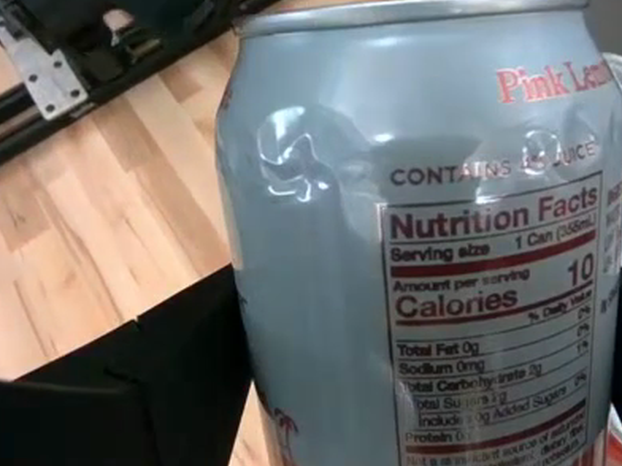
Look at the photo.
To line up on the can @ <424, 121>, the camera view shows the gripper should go up.
